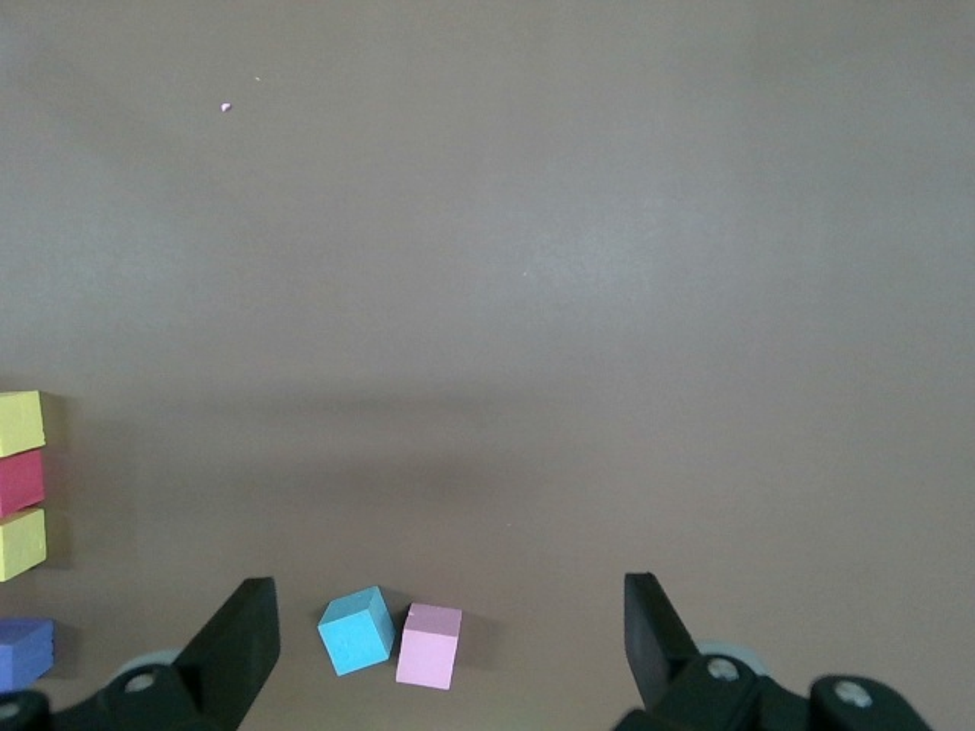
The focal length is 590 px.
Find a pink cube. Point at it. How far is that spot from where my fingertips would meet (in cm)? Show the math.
Where the fingertips would meet: pixel (452, 582), depth: about 16.4 cm
Pink cube: pixel (431, 631), depth: about 62.9 cm
Forward = object depth - fingertip depth = 62.9 - 16.4 = 46.5 cm
Right of the fingertips: about -5.3 cm
Down from the fingertips: about 22.3 cm
Total distance = sqrt(forward^2 + right^2 + down^2) = sqrt(46.5^2 + (-5.3)^2 + 22.3^2) = 51.8 cm
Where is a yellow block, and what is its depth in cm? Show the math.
Position in the image: (22, 529)
Edges: (23, 510), (23, 570)
Apparent size = 570 - 510 = 60 px
True size: about 6.7 cm
Depth = focal length * true size / apparent size = 590 * 6.7 / 60 = 65.9 cm
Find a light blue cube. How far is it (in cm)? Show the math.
Position in the image: (357, 631)
Edges: (345, 597), (368, 666)
Apparent size = sqrt((368 - 345)^2 + (666 - 597)^2) = 73 px
True size: about 7.7 cm
Depth = focal length * true size / apparent size = 590 * 7.7 / 73 = 62.2 cm
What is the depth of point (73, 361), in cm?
66.2
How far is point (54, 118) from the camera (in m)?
0.633
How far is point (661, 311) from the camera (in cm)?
64.0
